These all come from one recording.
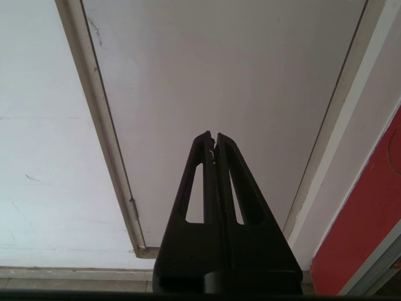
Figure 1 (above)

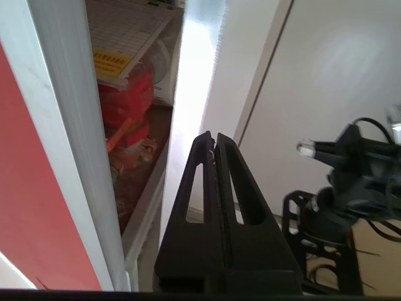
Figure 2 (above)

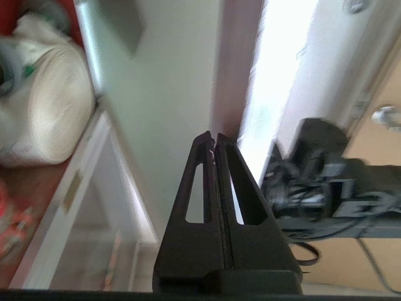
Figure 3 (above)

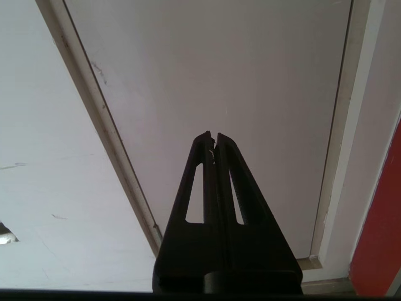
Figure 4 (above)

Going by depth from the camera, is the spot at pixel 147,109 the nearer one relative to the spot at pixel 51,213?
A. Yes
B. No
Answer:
A
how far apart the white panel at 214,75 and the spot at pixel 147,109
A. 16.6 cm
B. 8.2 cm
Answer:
A
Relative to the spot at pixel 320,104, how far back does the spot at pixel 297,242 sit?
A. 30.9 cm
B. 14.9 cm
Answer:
A
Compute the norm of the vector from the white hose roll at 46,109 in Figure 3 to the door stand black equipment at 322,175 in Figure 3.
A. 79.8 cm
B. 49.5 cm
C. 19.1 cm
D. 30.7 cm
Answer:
B
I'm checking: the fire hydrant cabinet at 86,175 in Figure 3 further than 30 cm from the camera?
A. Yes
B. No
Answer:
A
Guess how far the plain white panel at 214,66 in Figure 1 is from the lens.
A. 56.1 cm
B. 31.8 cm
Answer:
A
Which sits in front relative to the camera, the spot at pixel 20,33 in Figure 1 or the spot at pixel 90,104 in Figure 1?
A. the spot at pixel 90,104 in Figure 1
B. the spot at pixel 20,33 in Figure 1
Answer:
B
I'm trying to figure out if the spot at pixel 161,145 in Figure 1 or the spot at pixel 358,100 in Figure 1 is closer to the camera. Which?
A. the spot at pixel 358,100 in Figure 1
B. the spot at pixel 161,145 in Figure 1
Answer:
A
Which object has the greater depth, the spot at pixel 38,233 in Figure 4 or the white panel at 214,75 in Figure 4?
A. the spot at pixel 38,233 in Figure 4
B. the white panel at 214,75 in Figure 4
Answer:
A
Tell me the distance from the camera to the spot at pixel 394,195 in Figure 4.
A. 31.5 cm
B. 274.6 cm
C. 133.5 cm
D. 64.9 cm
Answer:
D
